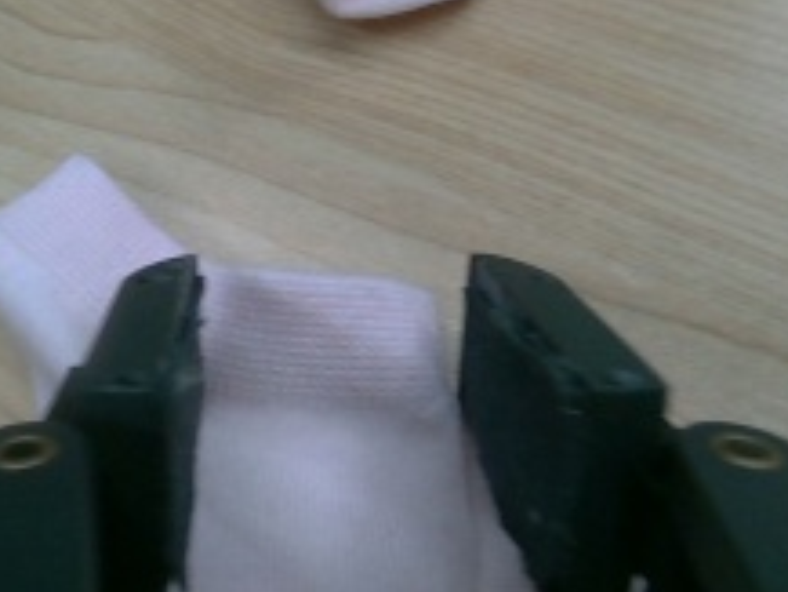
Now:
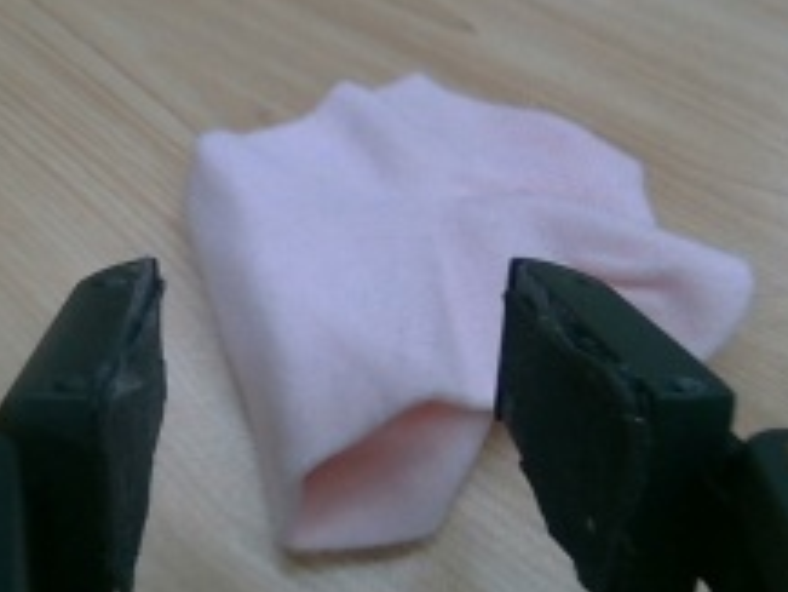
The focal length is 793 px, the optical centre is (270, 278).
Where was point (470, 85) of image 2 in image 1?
out of view
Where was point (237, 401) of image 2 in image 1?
out of view
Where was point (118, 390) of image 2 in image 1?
on the gripper
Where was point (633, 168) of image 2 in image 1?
out of view
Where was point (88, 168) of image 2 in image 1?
out of view
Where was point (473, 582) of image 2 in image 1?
[522, 30]
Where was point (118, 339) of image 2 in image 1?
on the gripper
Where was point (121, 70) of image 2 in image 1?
out of view
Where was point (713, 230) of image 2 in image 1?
out of view
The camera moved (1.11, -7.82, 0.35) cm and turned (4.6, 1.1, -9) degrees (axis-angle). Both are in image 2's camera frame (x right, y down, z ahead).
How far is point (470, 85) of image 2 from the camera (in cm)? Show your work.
Match in image 1: out of view, so can't triangulate
Estimated depth ≈ 20.1 cm
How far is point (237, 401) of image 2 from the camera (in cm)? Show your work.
Match in image 1: out of view, so can't triangulate
Estimated depth ≈ 15.9 cm
